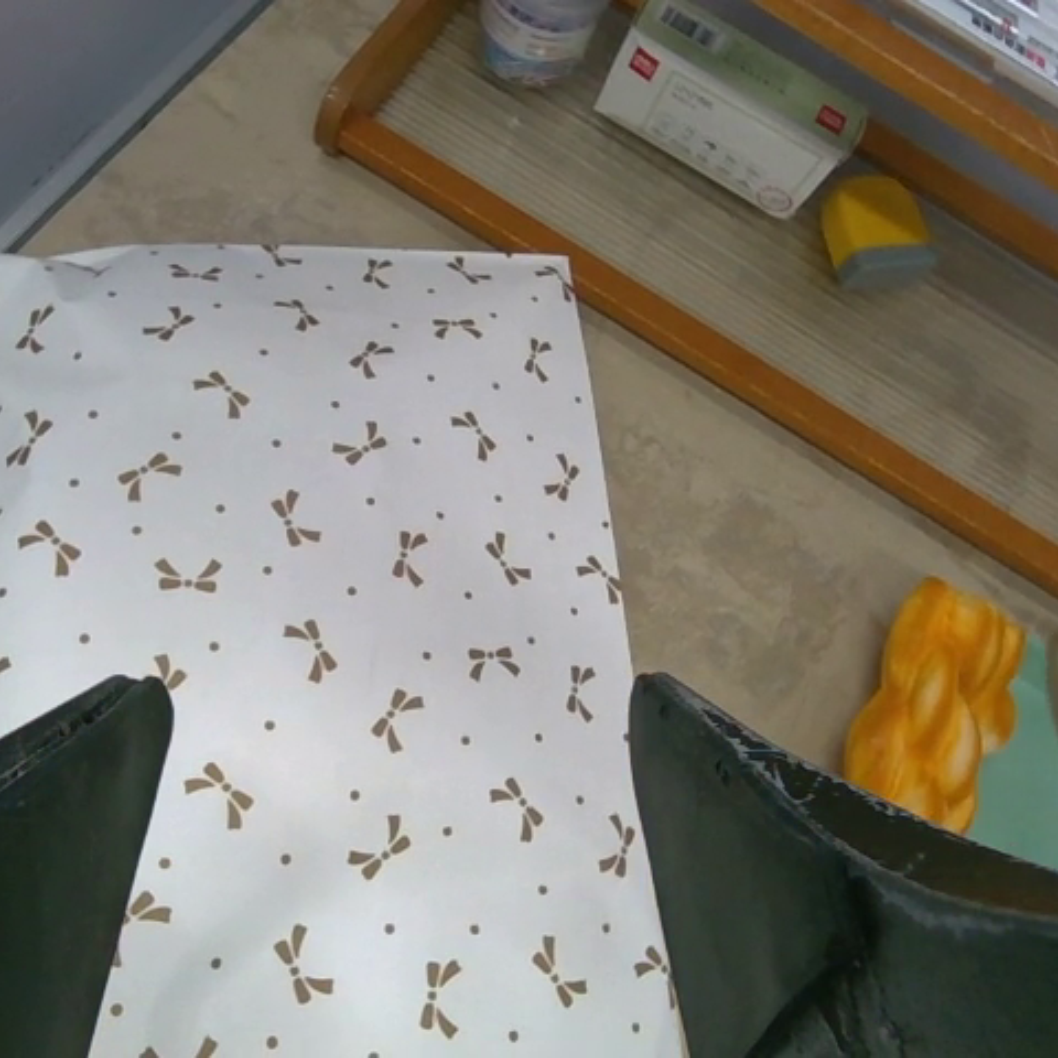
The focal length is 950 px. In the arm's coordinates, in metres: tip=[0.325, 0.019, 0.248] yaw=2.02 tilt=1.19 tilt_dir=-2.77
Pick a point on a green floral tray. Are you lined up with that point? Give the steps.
Green floral tray: pixel (1034, 821)
Where the gripper would land if it went straight down: (332, 763)
Gap right in the picture ≈ 0.322 m
Gap up in the picture ≈ -0.005 m
Picture right, in the arm's axes = (cos(yaw), sin(yaw)) = (cos(2.02), sin(2.02)) = (-0.434, 0.901)
Picture up, in the arm's axes = (-sin(yaw), cos(yaw)) = (-0.901, -0.434)
Move = gap right × picture right + gap up × picture up = 0.322 × (-0.434, 0.901) + (-0.005) × (-0.901, -0.434) = (-0.135, 0.292) m
Target = tip + move = (0.325, 0.019) + (-0.135, 0.292) = (0.190, 0.311) m
Distance to move = √((-0.135)² + 0.292²) = 0.322 m
Lined up (within 0.02 m)? 0.322 ≥ 0.02, so no
